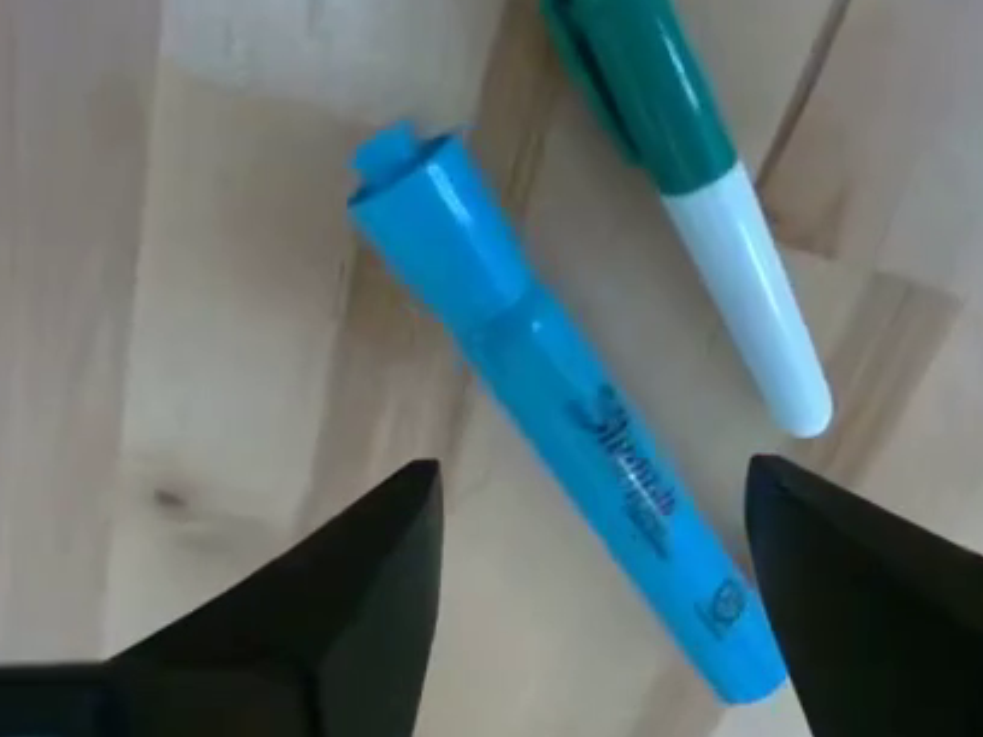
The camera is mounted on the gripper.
Q1. For the bright blue plastic marker at (x=425, y=205), is its width over 3 centimeters? Yes or no?
A1. no

Q2. dist the bright blue plastic marker at (x=425, y=205) to the green-and-white marker at (x=627, y=56)? In cm, please. Reply in plain English.
A2. It comes to 3.2 centimeters.

Q3. From where this photo was taken, how far away is the bright blue plastic marker at (x=425, y=205)? In cm, please. Reply in plain English.
A3. It's roughly 9.8 centimeters from the lens.

Q4. What distance is the green-and-white marker at (x=627, y=56) from the camera at? In cm, please. Reply in plain English.
A4. About 9.9 centimeters.

